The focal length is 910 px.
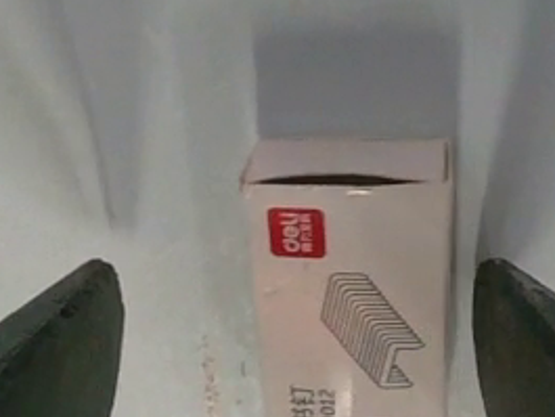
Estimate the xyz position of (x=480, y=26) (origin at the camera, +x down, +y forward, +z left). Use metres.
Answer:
(-0.027, 0.130, -0.030)

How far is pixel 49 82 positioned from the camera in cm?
14.5

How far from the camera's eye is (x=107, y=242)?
159 millimetres

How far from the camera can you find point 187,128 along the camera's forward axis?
14.6 centimetres

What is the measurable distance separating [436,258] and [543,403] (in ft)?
0.112

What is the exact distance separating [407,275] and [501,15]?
41mm

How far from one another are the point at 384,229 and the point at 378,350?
2.2 cm

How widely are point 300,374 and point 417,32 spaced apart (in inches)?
2.33

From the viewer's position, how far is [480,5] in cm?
12.9

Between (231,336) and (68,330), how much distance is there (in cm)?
5.2

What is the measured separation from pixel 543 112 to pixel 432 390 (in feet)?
0.158

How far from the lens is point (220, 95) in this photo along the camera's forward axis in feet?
0.466

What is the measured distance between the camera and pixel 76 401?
0.403 feet

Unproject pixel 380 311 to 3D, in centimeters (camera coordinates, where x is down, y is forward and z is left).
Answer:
(1.6, 14.2, -1.6)

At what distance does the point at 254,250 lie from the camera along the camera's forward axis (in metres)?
0.142

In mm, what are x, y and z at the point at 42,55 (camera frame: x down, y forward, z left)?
(-24, 142, 37)

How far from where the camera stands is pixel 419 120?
139mm

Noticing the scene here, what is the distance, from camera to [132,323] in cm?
16.8

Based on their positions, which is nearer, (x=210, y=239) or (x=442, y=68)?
(x=442, y=68)
